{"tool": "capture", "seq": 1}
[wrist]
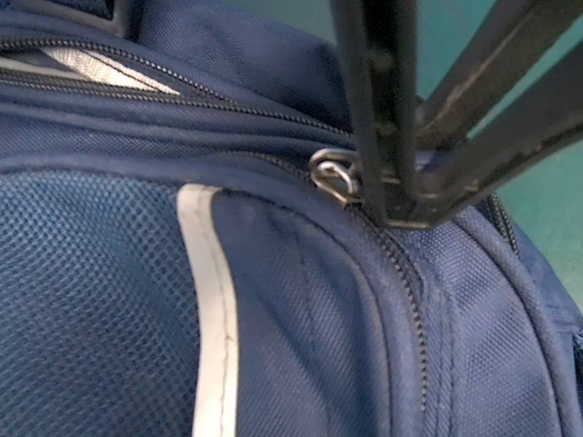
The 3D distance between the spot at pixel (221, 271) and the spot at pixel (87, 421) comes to 4.3 centimetres.
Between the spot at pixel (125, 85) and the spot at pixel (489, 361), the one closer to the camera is the spot at pixel (489, 361).
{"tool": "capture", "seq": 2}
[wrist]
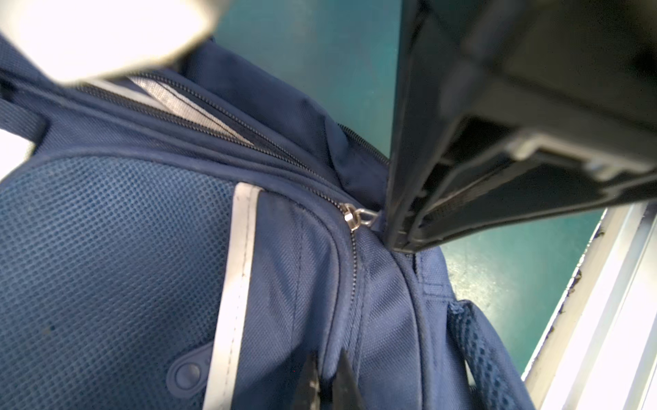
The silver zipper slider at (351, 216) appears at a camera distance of 11.6 centimetres.
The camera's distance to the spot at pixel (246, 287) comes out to 10.2 centimetres.
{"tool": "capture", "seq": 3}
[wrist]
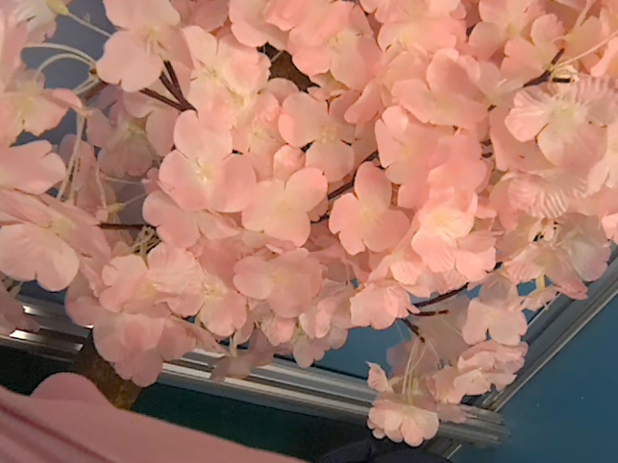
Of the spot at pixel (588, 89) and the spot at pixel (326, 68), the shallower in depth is the spot at pixel (588, 89).
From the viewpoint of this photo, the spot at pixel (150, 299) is 29.1 centimetres away.
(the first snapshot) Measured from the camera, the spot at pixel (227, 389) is 10.8 centimetres away.
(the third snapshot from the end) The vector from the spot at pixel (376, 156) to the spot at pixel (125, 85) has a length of 8.9 centimetres.
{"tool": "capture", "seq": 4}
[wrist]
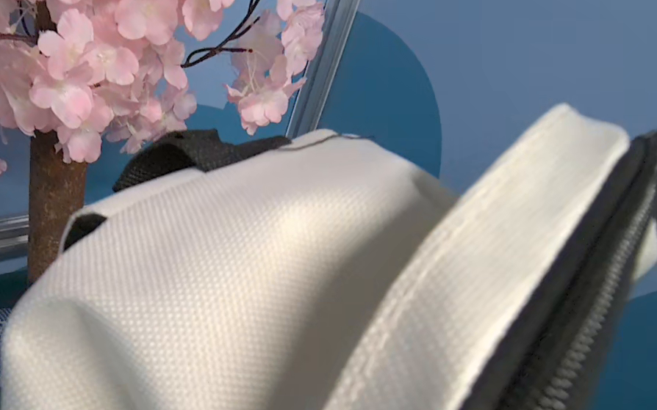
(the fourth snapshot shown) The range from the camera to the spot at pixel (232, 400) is 7.4 centimetres.
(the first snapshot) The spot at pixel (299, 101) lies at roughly 13.8 centimetres from the camera.
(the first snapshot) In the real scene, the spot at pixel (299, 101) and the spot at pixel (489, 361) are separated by 9.3 centimetres, point to point.
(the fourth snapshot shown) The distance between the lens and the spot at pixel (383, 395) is 6.4 centimetres.
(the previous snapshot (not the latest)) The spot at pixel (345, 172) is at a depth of 28.2 centimetres.
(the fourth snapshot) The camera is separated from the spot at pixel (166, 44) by 35.4 centimetres.
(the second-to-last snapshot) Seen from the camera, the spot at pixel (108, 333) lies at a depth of 29.9 centimetres.
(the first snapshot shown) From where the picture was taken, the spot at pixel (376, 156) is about 7.7 centimetres away.
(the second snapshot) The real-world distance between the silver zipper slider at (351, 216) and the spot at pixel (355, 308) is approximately 4.0 centimetres.
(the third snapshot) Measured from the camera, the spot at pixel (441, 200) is 26.6 centimetres away.
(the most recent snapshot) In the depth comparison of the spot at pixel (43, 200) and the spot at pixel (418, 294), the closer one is the spot at pixel (418, 294).
